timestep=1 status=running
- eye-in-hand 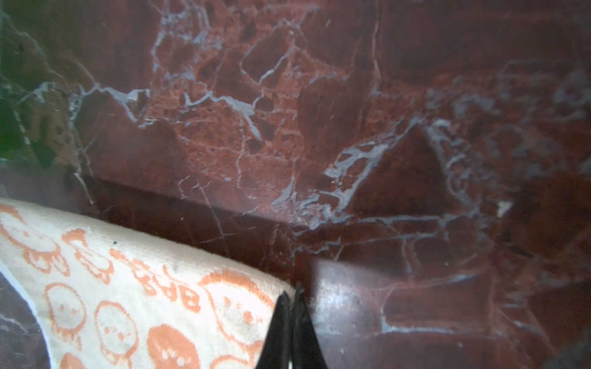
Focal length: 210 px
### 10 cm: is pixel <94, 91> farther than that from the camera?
yes

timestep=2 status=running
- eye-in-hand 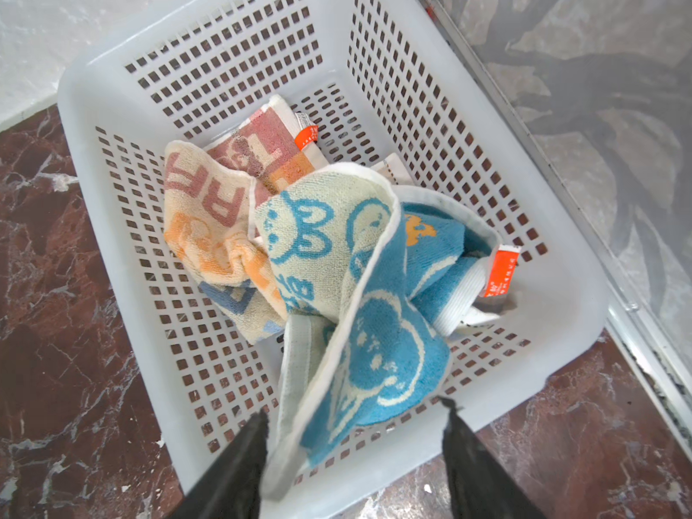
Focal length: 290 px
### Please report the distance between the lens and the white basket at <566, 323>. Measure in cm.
approximately 16.3 cm

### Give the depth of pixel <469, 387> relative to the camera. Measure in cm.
approximately 16.6 cm

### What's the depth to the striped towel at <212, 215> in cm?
approximately 26.8 cm

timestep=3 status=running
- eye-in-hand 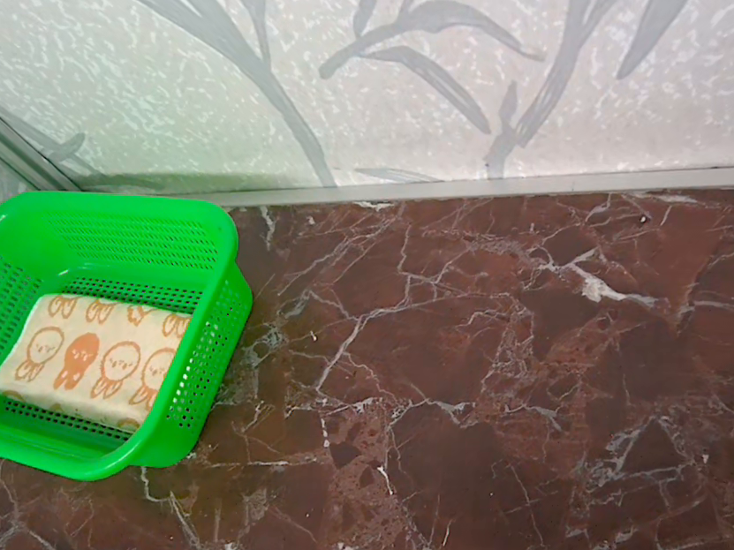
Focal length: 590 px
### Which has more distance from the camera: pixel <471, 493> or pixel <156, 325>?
pixel <156, 325>

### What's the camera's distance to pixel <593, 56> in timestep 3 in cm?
approximately 51.0 cm

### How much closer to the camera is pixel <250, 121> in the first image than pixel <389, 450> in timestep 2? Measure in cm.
5.0 cm

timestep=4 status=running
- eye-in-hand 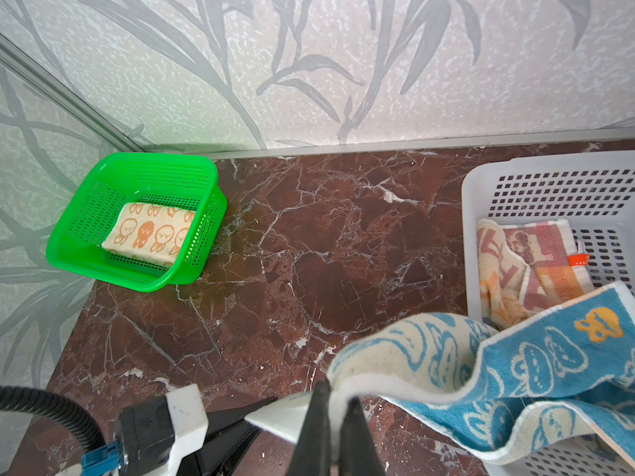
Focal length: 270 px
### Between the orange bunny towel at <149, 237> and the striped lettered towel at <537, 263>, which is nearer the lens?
the striped lettered towel

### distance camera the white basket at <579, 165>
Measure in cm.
approximately 32.4 cm

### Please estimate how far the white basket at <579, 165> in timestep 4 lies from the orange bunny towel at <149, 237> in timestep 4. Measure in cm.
approximately 77.9 cm

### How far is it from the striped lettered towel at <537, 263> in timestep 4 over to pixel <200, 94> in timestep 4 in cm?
approximately 67.9 cm

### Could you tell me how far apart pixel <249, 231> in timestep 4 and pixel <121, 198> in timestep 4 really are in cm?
approximately 38.5 cm

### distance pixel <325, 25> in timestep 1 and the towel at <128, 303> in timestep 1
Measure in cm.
approximately 21.7 cm

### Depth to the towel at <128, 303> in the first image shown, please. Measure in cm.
approximately 16.0 cm

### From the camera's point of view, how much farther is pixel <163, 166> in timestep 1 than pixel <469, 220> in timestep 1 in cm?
approximately 4.6 cm

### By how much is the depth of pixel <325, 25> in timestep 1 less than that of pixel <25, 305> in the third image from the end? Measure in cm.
22.6 cm

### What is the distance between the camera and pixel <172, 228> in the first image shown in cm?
approximately 14.2 cm

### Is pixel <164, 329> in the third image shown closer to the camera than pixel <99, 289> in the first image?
no

